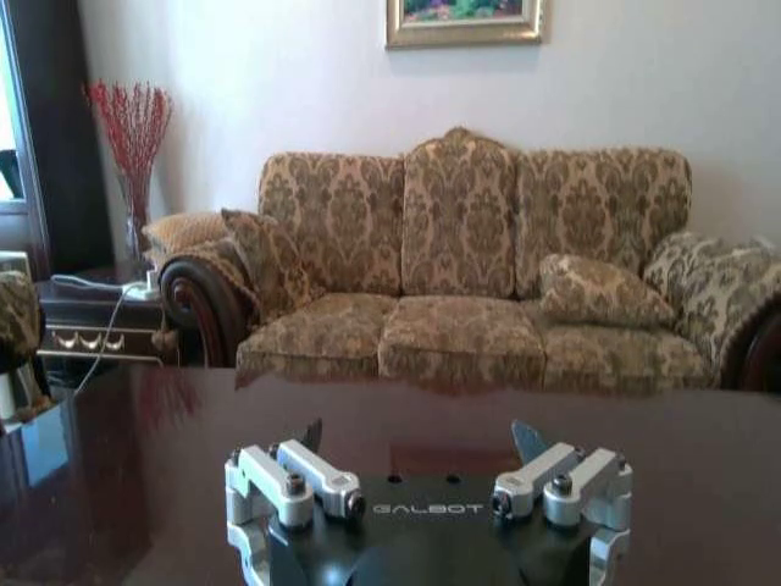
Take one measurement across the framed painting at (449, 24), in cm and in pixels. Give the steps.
Real size: about 80.8 cm
Edge pixels: (387, 24), (542, 24)
Size in pixels = 542 - 387 = 155 px
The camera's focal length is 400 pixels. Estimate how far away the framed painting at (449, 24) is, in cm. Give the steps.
Depth = focal length * real size / size in pixels = 400 * 80.8 / 155 = 208.5 cm
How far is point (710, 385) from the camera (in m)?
1.262
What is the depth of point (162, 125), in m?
2.360
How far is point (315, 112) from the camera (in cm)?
227.5
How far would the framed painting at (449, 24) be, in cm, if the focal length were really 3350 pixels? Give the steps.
Depth = focal length * real size / size in pixels = 3350 * 80.8 / 155 = 1746.3 cm
